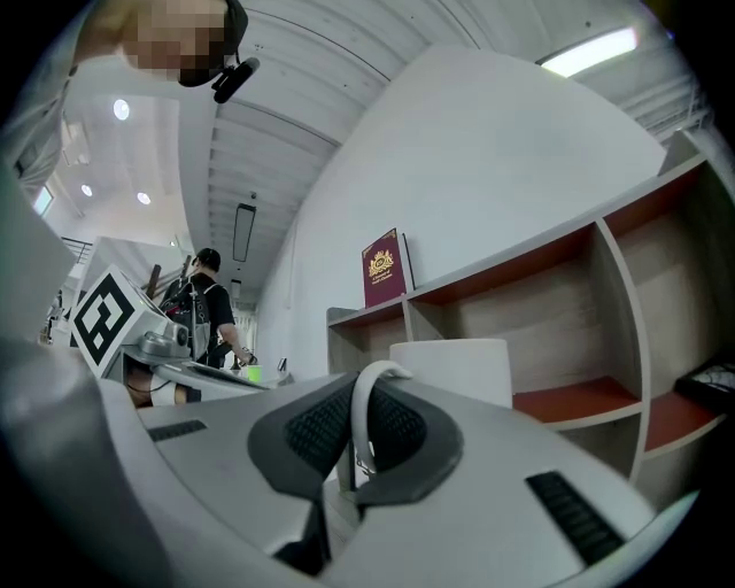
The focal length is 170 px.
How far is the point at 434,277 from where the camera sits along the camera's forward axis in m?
0.407

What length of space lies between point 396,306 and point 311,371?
0.774m

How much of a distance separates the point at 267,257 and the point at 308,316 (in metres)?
2.400

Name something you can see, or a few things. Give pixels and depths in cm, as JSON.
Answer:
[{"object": "cup", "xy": [459, 369], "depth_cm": 8.9}]

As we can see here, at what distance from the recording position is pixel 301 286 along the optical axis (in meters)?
1.247

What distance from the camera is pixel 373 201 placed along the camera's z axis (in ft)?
2.211

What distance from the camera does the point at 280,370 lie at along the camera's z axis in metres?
1.331

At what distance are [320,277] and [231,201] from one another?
1.875m

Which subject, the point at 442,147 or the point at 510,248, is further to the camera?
the point at 442,147

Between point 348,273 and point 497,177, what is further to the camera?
point 348,273

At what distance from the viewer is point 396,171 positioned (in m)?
0.586

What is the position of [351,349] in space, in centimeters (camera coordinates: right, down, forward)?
(-4.9, 19.4, 54.8)

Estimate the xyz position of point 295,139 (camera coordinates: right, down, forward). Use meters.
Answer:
(-0.650, -1.378, 1.223)

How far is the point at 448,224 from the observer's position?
1.296 ft

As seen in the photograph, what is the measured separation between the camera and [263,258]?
2.847 meters

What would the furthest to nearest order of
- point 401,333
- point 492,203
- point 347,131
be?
point 347,131 > point 401,333 > point 492,203

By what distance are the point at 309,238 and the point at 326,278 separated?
1.885 ft

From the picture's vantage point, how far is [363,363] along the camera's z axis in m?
0.546
